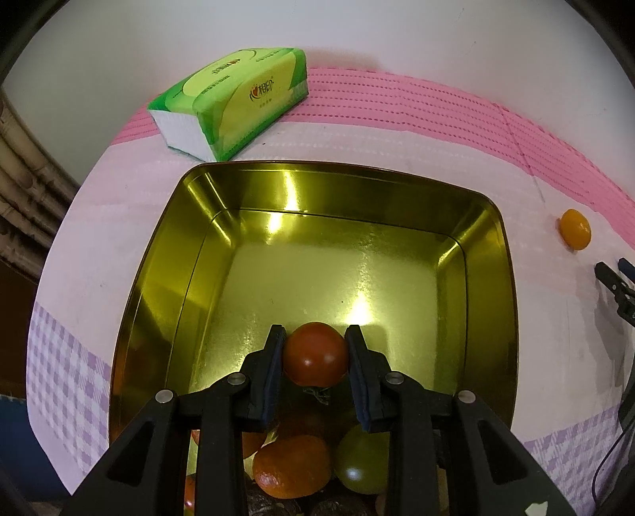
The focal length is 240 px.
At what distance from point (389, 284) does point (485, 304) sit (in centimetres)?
5.6

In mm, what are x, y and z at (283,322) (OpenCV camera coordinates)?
(-18, 29, 130)

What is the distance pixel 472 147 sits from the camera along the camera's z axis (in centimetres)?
18.0

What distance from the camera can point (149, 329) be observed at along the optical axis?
0.342 feet

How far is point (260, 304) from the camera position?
134mm

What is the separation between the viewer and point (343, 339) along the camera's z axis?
0.368ft

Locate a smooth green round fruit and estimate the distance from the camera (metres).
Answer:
(361, 460), 0.076 metres

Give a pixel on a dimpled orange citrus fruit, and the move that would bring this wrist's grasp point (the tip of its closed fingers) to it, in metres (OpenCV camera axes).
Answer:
(291,466), offset (-0.010, 0.044, -0.056)

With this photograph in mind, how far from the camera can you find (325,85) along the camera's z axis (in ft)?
0.75

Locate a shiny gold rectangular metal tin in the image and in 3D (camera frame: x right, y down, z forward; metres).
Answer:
[492, 301], at (0.087, 0.016, 0.098)

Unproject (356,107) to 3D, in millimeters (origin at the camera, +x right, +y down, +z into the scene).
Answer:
(41, -164, 207)

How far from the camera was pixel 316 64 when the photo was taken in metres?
0.25

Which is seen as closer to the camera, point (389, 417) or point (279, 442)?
point (389, 417)

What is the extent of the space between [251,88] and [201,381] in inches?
8.40

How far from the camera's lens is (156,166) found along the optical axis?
7.67 inches

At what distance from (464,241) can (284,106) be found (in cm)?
19.9

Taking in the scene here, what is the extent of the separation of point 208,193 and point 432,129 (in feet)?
0.68

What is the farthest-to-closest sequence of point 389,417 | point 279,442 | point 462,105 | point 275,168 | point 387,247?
point 462,105, point 387,247, point 275,168, point 279,442, point 389,417

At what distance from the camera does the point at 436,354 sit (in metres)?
0.12

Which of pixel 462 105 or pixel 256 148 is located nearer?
pixel 256 148
